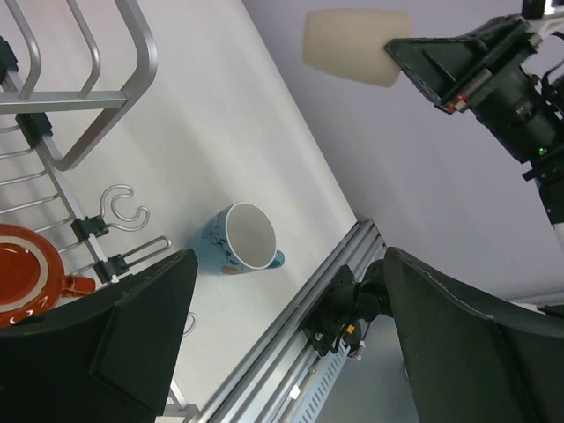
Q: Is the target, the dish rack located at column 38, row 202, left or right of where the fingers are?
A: left
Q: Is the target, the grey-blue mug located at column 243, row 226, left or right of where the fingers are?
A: left
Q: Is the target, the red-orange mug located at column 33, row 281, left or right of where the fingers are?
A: left
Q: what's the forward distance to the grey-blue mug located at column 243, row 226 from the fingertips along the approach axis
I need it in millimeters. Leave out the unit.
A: 185
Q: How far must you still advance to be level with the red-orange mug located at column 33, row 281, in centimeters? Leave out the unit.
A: 2.9
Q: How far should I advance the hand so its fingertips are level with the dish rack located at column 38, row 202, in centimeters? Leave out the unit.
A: 12.9
